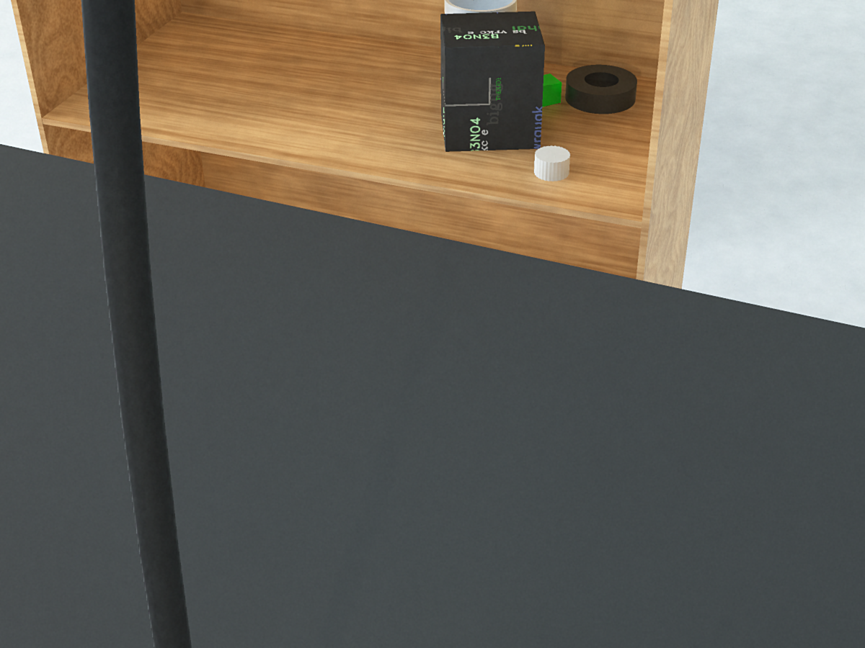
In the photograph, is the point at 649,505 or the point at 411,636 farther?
the point at 649,505

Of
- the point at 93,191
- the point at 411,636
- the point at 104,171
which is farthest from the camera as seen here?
the point at 93,191

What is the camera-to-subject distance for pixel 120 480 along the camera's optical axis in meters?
0.56

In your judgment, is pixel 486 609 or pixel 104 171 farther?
pixel 486 609

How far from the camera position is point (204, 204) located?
756 mm

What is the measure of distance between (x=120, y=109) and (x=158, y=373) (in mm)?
59

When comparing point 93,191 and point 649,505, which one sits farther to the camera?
point 93,191

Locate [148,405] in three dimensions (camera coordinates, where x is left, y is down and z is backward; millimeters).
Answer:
(57, 16, -256)

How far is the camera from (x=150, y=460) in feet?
0.87

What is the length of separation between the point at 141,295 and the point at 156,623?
0.09m

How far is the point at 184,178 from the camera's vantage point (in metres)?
1.45

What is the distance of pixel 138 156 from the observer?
0.23 m

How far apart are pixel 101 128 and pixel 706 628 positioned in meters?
0.35

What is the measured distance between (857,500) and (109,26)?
1.420ft

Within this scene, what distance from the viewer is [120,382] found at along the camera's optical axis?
0.831 feet

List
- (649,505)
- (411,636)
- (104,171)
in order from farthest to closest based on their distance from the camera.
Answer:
1. (649,505)
2. (411,636)
3. (104,171)

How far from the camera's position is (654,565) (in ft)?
1.71

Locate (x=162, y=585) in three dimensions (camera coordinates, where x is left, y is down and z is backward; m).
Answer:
(0.061, 0.059, -0.285)

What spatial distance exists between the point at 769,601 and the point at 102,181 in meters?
0.36

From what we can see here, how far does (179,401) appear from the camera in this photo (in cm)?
60.8

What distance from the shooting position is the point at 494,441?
582 mm

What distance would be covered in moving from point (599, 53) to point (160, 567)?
40.38 inches

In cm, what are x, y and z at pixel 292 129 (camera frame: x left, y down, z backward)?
(12.7, -17.6, -114.7)
